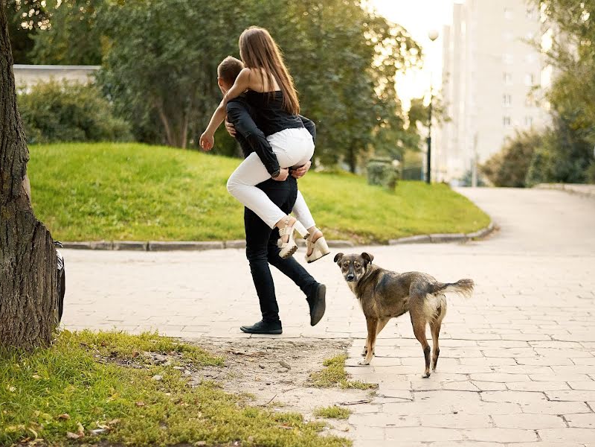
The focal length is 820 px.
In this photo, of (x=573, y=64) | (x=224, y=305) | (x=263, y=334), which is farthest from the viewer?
(x=573, y=64)

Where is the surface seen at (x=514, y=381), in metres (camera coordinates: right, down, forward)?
(1.45, 1.05, 5.43)

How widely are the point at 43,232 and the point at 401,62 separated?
105 feet

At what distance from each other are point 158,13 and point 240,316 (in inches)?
749

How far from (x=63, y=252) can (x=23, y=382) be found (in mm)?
8560

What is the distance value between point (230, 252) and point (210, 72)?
1420 centimetres

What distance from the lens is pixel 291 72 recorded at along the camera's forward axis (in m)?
27.8

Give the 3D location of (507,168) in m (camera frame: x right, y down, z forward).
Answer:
(14.75, -3.84, 57.23)

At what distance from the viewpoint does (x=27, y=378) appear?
16.2ft

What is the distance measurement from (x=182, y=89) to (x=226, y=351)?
21252 millimetres

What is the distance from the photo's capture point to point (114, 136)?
23626 millimetres

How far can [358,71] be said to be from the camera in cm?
3079

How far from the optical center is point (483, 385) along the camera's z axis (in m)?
5.31

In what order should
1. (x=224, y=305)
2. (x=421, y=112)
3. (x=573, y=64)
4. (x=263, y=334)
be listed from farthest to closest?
(x=421, y=112) > (x=573, y=64) > (x=224, y=305) > (x=263, y=334)

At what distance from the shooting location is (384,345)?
21.5 feet

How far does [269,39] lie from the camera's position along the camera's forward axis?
6.21 meters

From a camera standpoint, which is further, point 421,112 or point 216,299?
point 421,112

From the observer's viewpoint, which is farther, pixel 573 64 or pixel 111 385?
pixel 573 64

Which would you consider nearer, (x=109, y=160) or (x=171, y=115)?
(x=109, y=160)

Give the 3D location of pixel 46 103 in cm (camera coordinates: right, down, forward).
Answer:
(-665, -316, 2165)

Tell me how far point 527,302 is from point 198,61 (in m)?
18.8

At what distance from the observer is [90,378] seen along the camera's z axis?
5004 mm

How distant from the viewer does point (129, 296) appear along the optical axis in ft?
29.8
